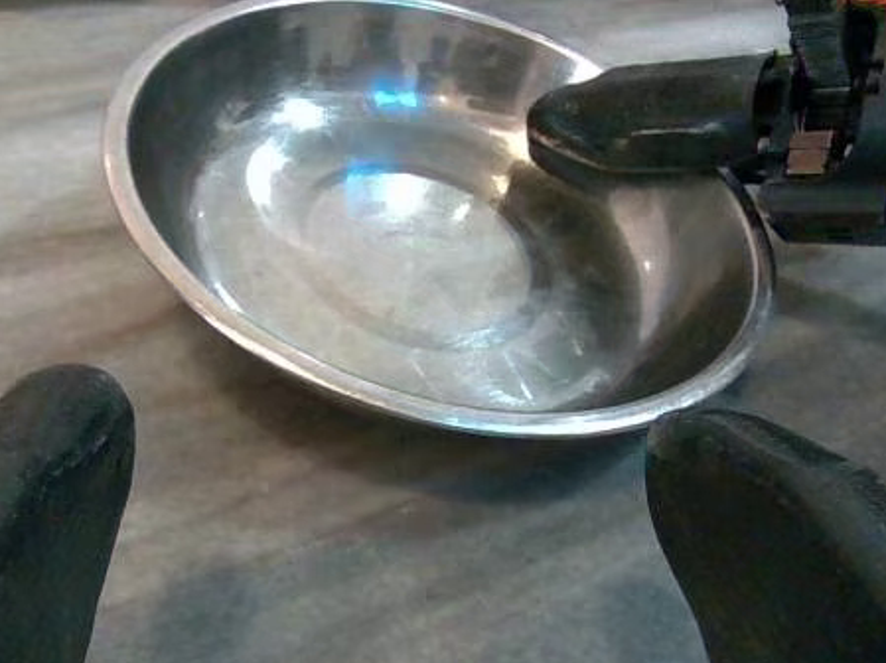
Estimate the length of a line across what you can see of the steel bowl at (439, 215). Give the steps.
Real size ≈ 15.4 cm
Edges: (110, 106), (762, 323)
Apparent size = √((762 − 110)² + (323 − 106)²) = 687 px
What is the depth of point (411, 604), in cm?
13.9
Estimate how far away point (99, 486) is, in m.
0.086
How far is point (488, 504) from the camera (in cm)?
15.6
